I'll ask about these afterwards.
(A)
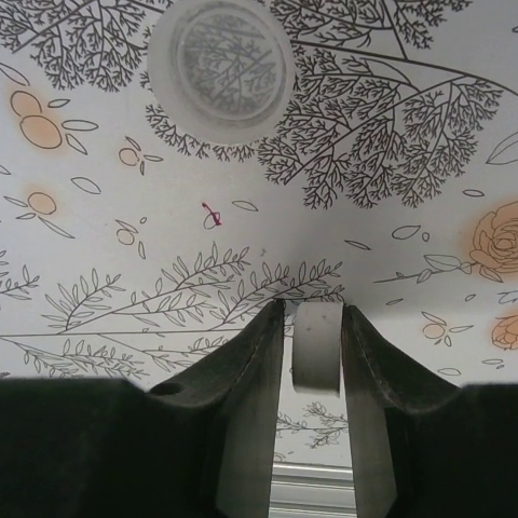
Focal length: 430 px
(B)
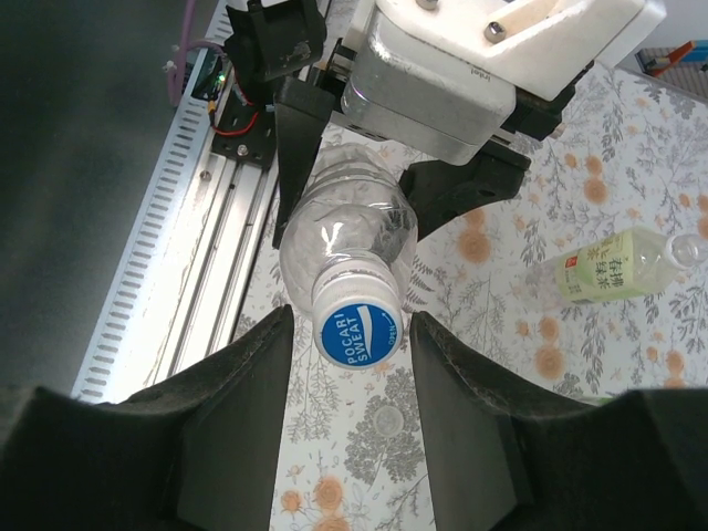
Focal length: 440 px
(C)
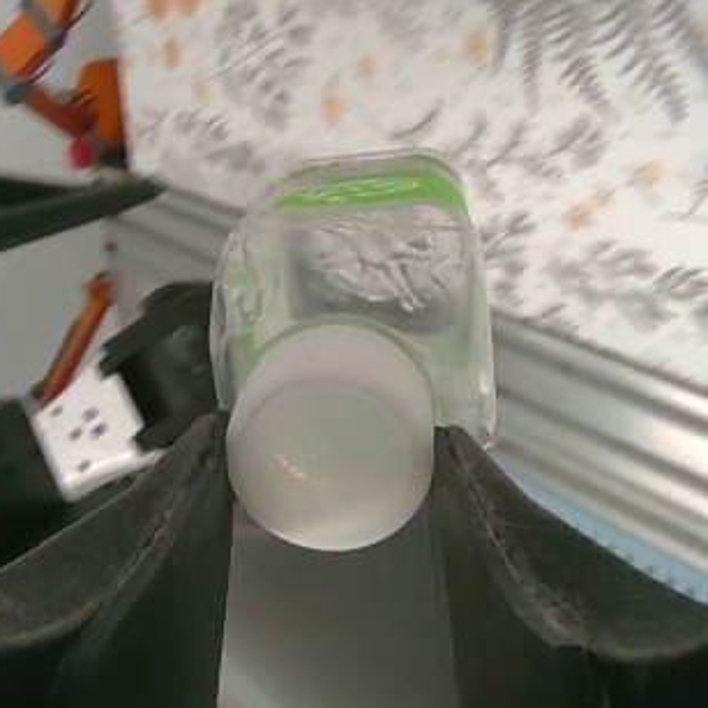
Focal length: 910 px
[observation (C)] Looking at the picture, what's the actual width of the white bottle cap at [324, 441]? roughly 0.032 m
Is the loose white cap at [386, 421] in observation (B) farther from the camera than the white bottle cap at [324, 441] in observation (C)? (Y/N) Y
